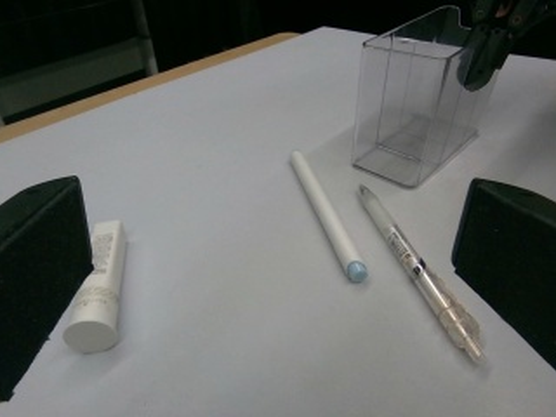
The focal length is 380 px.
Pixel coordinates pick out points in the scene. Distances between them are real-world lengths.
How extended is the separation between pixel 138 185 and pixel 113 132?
0.387 ft

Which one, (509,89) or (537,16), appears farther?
(509,89)

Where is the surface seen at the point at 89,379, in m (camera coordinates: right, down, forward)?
(-0.097, 0.088, 0.185)

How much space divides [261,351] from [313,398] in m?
0.035

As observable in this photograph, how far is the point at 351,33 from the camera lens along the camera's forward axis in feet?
2.220

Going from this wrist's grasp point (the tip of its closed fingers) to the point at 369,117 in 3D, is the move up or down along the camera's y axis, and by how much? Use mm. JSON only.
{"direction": "up", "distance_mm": 72}

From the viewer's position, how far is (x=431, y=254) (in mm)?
252

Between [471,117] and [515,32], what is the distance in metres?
0.064

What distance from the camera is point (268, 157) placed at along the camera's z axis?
0.354m

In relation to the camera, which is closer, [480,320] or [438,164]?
[480,320]

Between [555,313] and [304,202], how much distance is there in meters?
0.228

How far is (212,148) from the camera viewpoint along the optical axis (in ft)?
1.212

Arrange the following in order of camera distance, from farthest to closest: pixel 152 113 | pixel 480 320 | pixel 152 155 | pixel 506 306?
pixel 152 113, pixel 152 155, pixel 480 320, pixel 506 306

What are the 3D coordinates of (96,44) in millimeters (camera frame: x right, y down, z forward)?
(-966, -875, 1917)

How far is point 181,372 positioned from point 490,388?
0.485 feet

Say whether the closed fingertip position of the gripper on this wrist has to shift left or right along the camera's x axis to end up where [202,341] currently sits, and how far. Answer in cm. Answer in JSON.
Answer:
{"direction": "left", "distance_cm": 4.1}

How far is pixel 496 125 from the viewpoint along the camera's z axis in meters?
0.386

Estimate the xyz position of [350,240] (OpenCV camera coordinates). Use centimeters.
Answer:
(4.6, 2.1, 24.9)

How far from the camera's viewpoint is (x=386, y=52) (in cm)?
26.0

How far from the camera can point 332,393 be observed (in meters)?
0.181

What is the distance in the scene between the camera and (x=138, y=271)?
24.3 cm

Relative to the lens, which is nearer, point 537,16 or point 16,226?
point 16,226

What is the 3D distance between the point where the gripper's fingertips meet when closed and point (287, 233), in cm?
15.9

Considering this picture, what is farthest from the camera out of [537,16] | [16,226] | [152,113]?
[152,113]

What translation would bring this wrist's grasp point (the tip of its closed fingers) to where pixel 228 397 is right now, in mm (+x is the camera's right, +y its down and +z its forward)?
(-23, 89, 67)

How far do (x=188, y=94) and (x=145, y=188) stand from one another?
209mm

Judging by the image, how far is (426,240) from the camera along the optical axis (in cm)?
26.2
